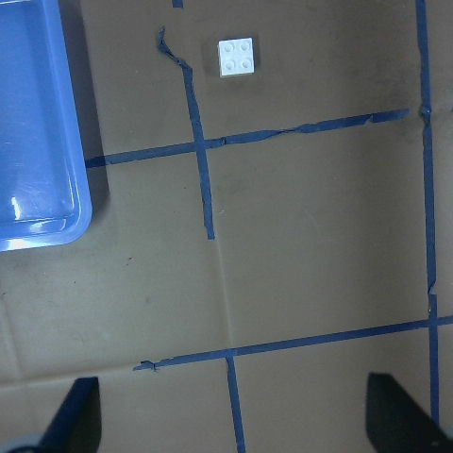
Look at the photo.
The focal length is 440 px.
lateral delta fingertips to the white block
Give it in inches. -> Right: 1.0 inches.
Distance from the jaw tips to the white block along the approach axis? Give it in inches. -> 11.0 inches.
